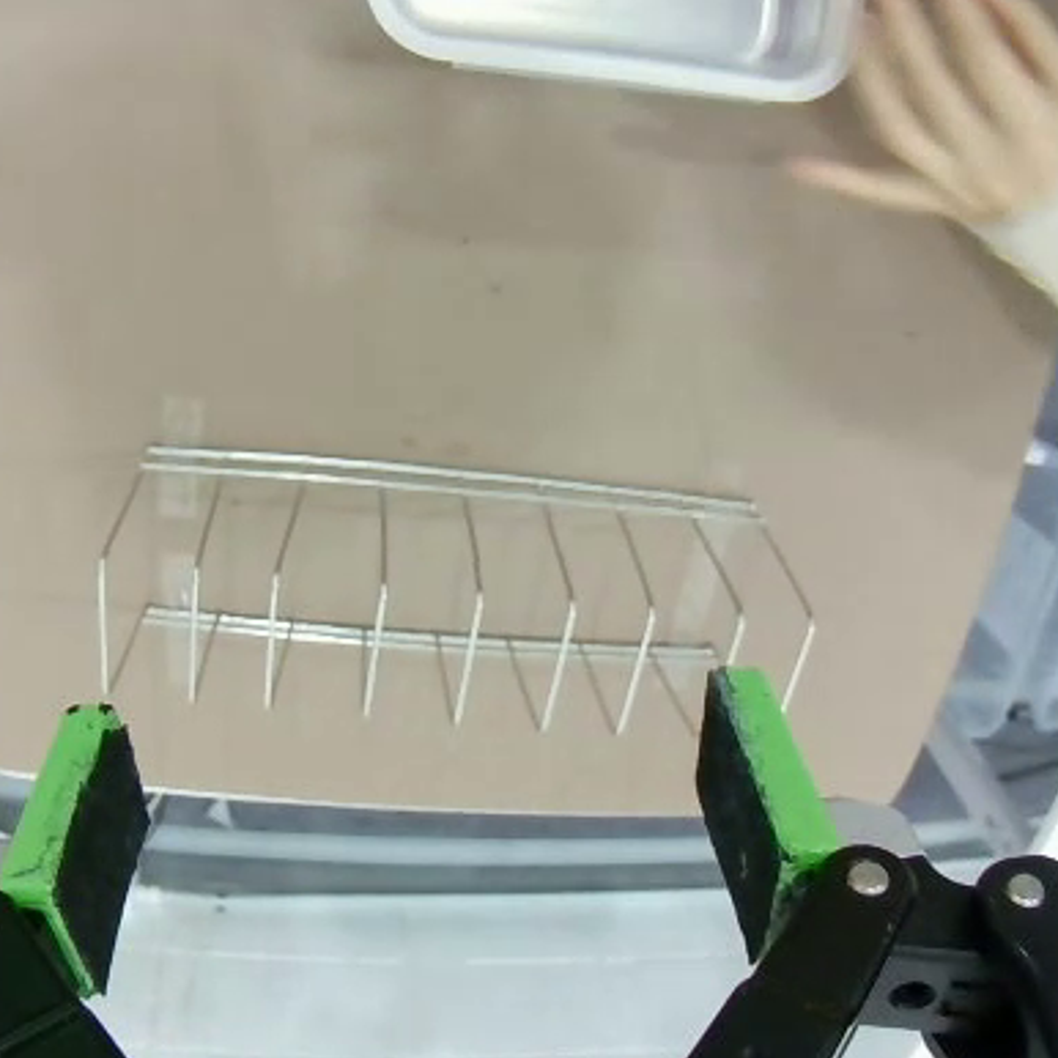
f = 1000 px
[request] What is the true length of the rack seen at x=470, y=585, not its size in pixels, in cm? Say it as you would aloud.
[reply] Thirty-eight centimetres
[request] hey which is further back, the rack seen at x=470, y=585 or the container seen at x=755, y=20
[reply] The rack
